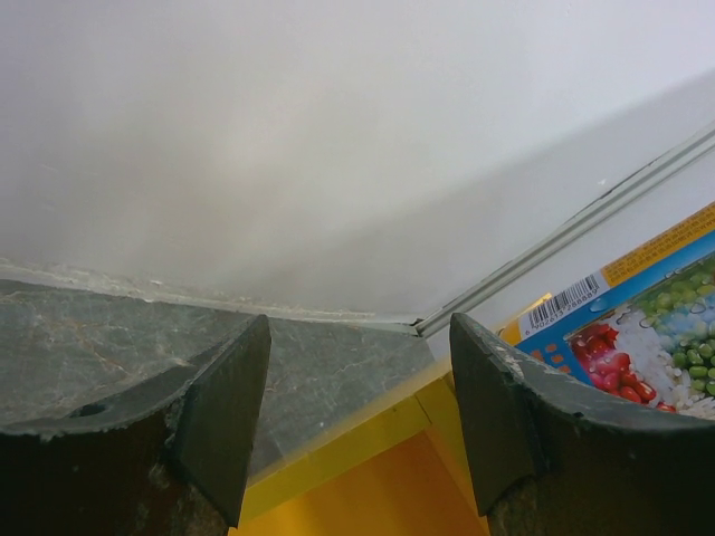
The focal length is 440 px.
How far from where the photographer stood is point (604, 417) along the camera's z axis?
0.066m

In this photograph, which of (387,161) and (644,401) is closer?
(644,401)

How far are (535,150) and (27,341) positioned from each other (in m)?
0.576

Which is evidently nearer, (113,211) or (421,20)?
(421,20)

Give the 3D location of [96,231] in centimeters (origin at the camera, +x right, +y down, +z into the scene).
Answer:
(-24.7, -3.3, 39.8)

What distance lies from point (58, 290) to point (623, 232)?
0.824 metres

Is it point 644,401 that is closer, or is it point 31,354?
point 644,401

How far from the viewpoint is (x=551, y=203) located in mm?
693

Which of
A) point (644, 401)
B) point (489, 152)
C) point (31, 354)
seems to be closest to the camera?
point (644, 401)

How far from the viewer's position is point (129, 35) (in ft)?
0.923

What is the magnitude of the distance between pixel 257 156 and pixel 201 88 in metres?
0.080

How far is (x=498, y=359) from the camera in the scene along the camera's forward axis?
0.102 meters

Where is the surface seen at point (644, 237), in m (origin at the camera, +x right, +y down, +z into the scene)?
(0.472, -0.051, 0.730)

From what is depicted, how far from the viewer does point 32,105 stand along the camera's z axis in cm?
29.5

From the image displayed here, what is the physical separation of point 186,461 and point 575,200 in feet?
2.497

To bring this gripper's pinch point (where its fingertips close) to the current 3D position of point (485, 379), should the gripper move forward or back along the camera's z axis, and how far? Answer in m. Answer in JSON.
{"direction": "back", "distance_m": 0.044}

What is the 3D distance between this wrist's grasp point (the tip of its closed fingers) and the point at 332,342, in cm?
55.0

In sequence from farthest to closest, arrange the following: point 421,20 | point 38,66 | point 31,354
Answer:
point 31,354
point 421,20
point 38,66

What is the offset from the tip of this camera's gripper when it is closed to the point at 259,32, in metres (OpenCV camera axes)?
(-0.072, -0.186, 0.159)

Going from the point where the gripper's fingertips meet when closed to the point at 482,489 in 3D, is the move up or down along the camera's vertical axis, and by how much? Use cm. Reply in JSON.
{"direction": "down", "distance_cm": 3.7}

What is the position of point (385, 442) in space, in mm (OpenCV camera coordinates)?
(8, 61, 152)

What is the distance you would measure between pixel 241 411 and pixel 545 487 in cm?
7.6

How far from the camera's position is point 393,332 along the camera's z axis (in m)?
0.841

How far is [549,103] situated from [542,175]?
0.144m

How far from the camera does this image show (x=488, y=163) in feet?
1.738

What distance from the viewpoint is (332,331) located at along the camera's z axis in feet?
2.308

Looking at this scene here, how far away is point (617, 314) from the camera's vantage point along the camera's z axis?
150mm
